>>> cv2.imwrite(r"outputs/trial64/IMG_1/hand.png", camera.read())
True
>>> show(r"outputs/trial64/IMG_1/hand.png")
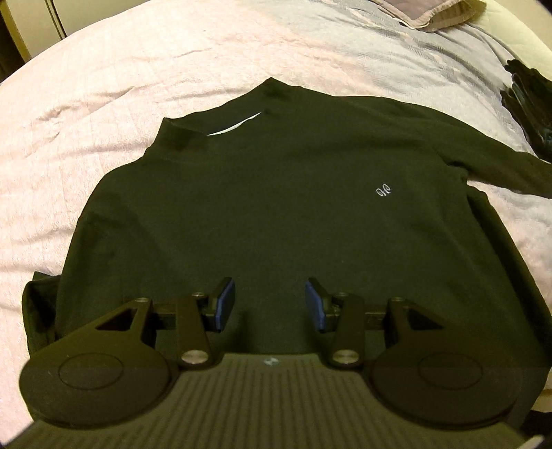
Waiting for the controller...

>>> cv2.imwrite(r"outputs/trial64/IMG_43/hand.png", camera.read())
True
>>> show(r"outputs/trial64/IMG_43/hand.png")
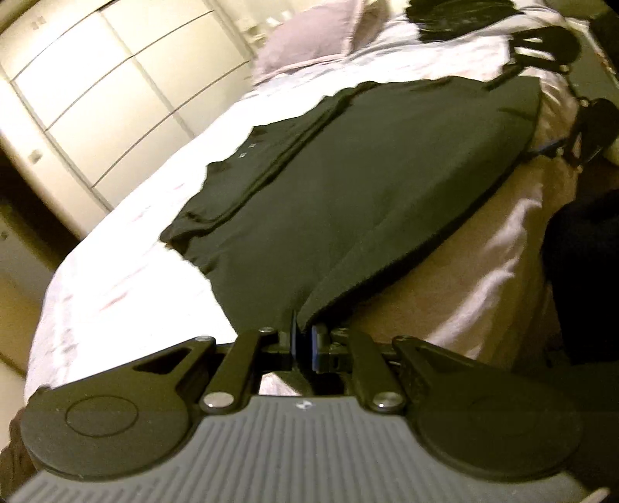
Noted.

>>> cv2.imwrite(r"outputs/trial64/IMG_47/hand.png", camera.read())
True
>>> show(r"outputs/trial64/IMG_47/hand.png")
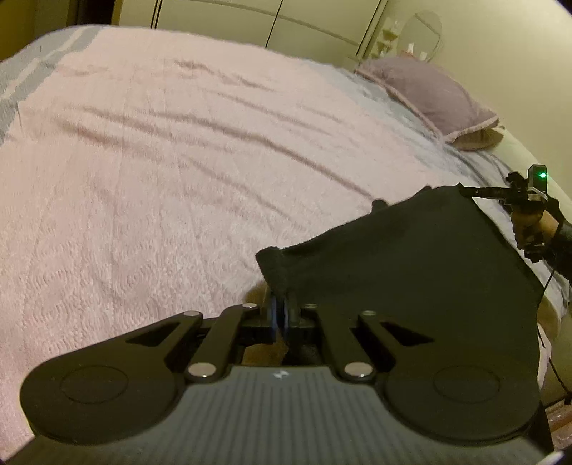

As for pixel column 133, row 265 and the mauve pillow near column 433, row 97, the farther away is the mauve pillow near column 433, row 97.
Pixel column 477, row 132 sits 98.1 cm from the camera.
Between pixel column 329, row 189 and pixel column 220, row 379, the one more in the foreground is pixel column 220, row 379.
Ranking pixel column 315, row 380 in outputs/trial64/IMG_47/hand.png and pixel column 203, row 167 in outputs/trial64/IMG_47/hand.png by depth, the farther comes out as pixel column 203, row 167 in outputs/trial64/IMG_47/hand.png.
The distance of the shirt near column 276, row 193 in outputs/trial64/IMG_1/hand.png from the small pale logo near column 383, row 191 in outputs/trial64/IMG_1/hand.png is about 10.9 cm.
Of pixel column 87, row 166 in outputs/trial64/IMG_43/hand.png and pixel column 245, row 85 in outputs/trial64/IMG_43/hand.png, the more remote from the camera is pixel column 245, row 85 in outputs/trial64/IMG_43/hand.png.
